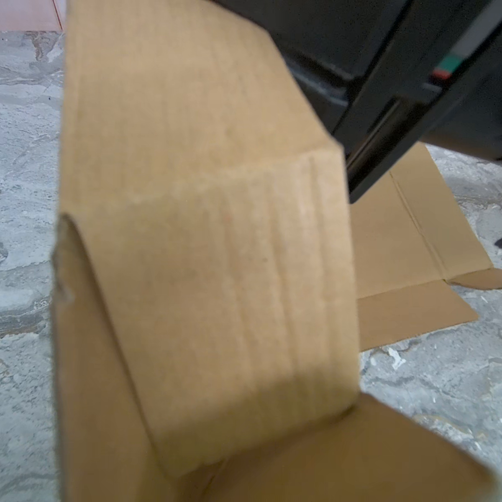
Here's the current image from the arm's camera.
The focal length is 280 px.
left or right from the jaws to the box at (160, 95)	left
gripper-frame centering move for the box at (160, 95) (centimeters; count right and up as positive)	[-1.6, 9.0]
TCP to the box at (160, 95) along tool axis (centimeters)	0.6
